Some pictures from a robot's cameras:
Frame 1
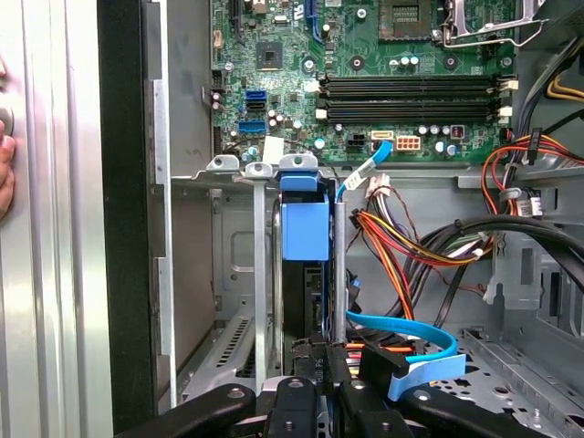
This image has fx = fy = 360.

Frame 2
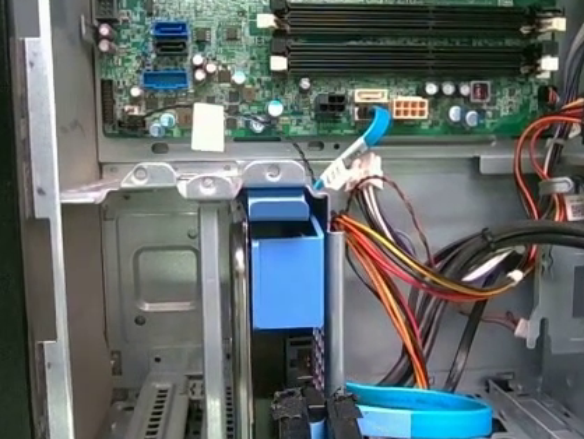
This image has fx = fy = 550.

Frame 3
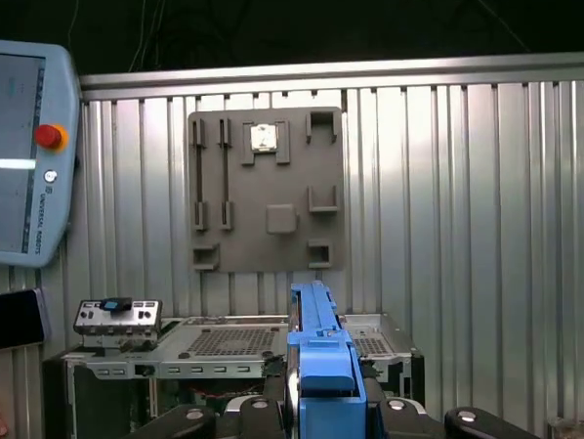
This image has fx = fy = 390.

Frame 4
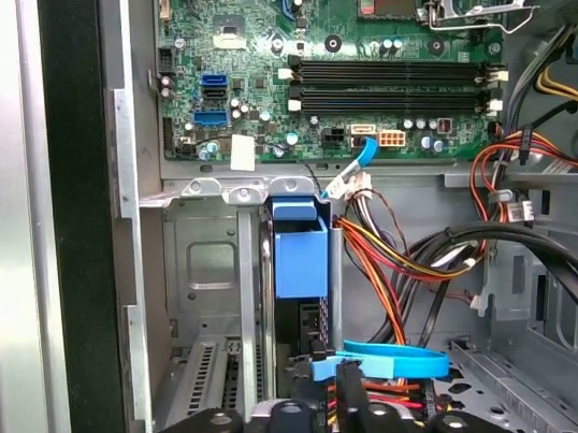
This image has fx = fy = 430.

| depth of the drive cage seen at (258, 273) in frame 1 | 17.3 cm |
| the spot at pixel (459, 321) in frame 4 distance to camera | 34.5 cm |
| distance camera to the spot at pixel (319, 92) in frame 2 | 29.4 cm |
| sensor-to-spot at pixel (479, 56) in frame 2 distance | 29.9 cm |
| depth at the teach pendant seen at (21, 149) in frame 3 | 50.5 cm |
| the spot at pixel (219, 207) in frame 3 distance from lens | 51.5 cm |
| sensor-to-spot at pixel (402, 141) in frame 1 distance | 29.1 cm |
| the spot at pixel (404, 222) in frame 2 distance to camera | 32.1 cm |
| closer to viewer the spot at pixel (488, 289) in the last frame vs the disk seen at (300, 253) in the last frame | the disk seen at (300, 253) in the last frame |
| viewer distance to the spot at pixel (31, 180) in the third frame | 50.5 cm |
